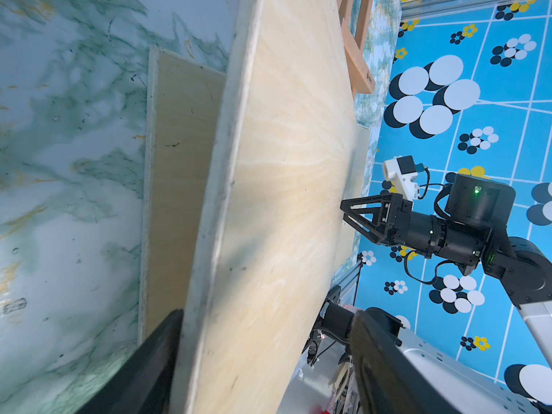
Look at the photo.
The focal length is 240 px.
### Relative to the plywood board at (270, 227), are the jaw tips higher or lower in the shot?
Lower

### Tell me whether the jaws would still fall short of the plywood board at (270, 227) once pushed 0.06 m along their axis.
No

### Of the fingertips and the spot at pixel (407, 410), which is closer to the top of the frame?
The fingertips

